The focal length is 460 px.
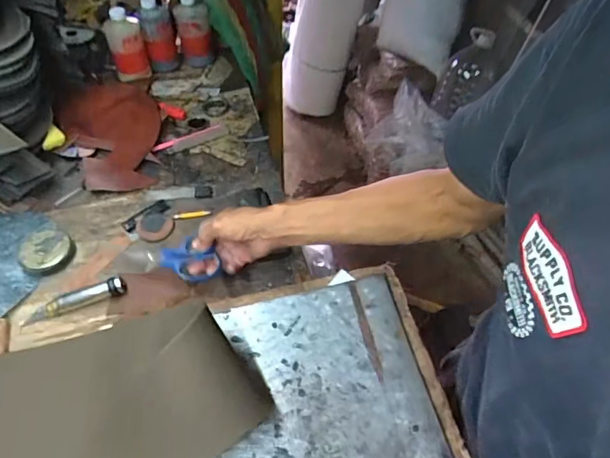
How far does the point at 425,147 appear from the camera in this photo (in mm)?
1741

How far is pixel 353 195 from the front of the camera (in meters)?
0.567

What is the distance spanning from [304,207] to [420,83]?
1.571 meters

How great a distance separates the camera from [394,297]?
633 millimetres

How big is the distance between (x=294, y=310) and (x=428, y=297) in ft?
3.444

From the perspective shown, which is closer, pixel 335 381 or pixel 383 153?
pixel 335 381

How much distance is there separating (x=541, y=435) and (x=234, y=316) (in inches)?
15.09

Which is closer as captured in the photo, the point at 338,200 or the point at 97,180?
the point at 338,200

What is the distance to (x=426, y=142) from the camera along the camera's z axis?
173.1cm

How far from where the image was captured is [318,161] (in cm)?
214.0

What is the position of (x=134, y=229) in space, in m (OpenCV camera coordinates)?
(-0.276, 0.002, 0.746)

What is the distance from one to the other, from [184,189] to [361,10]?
1644mm

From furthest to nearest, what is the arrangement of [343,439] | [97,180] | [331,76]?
[331,76] → [97,180] → [343,439]

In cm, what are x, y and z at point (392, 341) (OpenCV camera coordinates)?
(11.3, 14.4, 59.2)

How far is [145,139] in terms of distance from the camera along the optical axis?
2.966 feet

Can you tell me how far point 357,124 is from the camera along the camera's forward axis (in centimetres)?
212.2

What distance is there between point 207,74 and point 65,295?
0.617m

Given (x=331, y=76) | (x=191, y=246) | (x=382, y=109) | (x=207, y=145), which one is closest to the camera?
(x=191, y=246)

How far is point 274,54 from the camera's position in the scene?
1.285 meters

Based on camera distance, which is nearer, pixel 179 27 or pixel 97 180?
pixel 97 180

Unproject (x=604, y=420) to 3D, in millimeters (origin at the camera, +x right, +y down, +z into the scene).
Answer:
(183, 117, 281)

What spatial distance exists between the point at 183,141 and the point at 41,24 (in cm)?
30.6

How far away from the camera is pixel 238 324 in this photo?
61.1 cm
